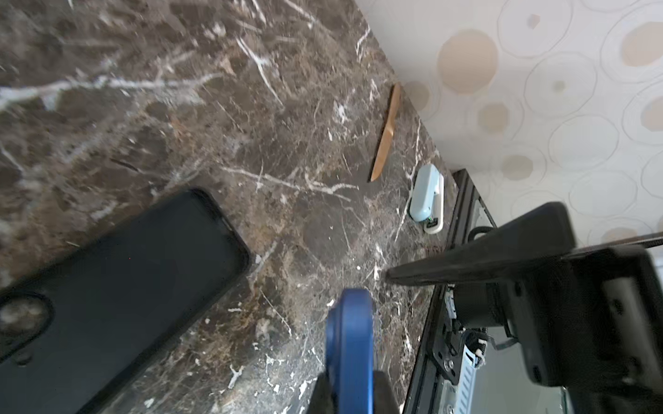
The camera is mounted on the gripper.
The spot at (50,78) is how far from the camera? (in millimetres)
201 mm

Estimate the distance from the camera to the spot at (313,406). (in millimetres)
78 mm

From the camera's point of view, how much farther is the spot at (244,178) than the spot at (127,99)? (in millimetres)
48 mm

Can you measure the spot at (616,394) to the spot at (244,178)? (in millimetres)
261 mm

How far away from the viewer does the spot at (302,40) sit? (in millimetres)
386 mm

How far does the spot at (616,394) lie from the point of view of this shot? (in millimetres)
109 mm

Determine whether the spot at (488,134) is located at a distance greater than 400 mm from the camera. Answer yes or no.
Yes

